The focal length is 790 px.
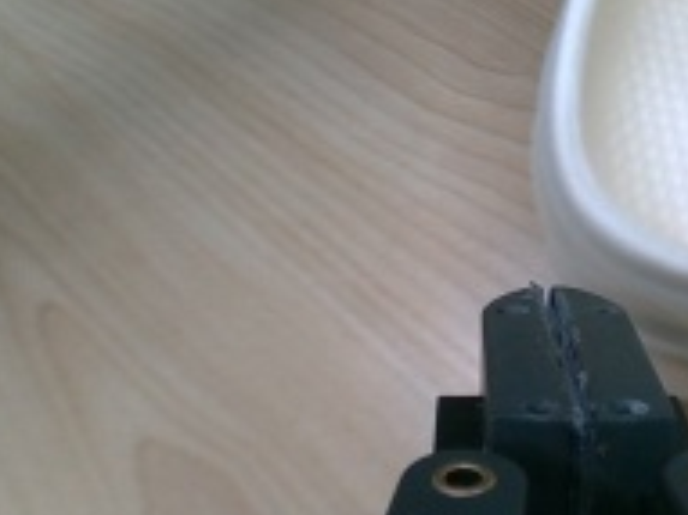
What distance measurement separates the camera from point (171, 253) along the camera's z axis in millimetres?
217

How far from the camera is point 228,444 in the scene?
0.574 feet

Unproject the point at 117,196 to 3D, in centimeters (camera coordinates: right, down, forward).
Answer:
(-6.3, -1.7, 23.9)

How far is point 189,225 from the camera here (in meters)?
0.220

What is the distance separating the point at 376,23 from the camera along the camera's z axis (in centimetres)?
24.0

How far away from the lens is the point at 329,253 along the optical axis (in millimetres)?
195

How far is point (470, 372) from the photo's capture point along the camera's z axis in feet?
0.529

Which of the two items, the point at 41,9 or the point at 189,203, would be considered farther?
the point at 41,9

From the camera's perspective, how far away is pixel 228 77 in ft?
0.828

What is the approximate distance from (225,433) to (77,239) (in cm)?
8.6

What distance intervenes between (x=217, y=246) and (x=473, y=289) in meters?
0.073

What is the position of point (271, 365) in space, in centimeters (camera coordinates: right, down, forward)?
(-1.6, 2.5, 18.3)

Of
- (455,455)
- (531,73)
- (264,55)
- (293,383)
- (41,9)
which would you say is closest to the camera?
(455,455)

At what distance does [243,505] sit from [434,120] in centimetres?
10.7

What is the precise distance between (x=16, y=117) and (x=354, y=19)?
11.8 centimetres

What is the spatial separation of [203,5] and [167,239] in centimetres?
10.0

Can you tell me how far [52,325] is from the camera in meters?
0.219

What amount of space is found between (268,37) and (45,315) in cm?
10.6

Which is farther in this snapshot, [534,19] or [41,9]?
[41,9]

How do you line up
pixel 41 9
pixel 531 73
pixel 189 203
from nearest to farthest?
pixel 531 73 < pixel 189 203 < pixel 41 9

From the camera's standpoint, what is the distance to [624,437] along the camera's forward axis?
7.2 cm

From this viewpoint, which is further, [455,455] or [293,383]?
[293,383]

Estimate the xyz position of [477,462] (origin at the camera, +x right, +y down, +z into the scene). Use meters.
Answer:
(0.013, 0.020, 0.073)
